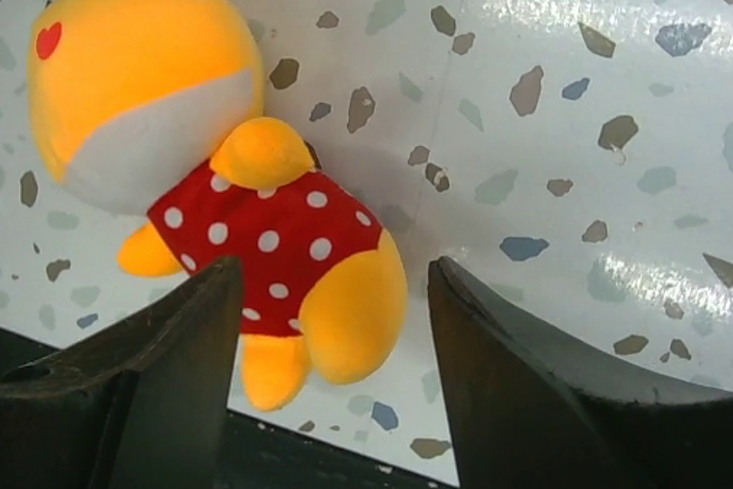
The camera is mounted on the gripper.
(1) How much left-right adjustment before the fingers are lined up with the yellow stuffed toy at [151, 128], in centimeters?
Solution: 6.2 to the left
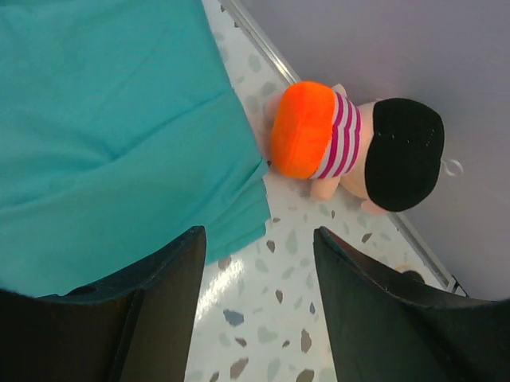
(2) How much left-right adjustment before the fingers are lined up with the teal cloth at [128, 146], in centimeters?
Solution: 9.1 to the left
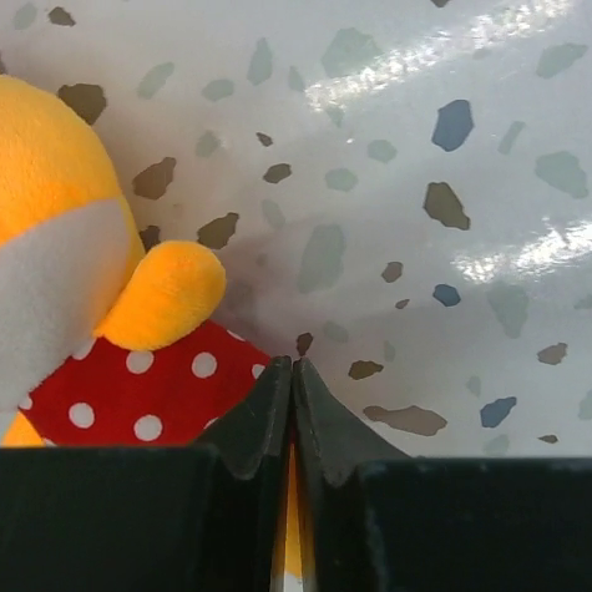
(3) How much left-right adjustment before the fingers are lined up with the yellow stuffed toy, in centimeters?
Solution: 6.8 to the left
